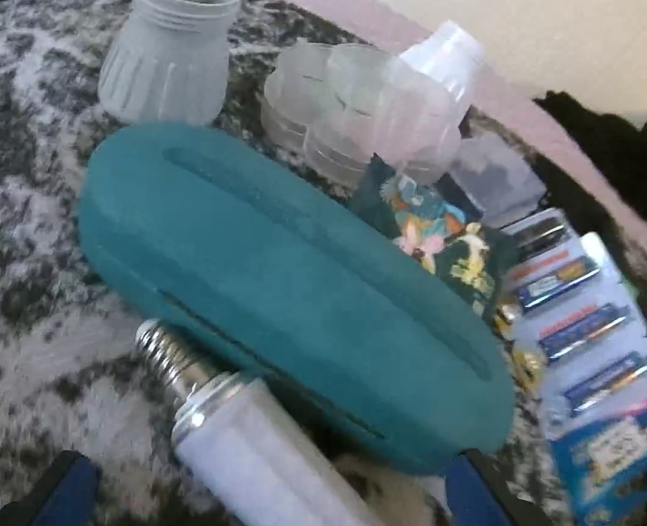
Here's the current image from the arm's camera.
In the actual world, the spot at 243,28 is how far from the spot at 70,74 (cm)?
Approximately 11.6 centimeters.
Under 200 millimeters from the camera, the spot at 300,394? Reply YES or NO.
YES
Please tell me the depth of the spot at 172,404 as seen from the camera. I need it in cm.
Approximately 11.6 centimeters.
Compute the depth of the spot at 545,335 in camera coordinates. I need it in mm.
199 millimeters or so.
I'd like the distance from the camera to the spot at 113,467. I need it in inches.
About 3.9 inches.
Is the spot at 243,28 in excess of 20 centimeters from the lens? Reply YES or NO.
YES
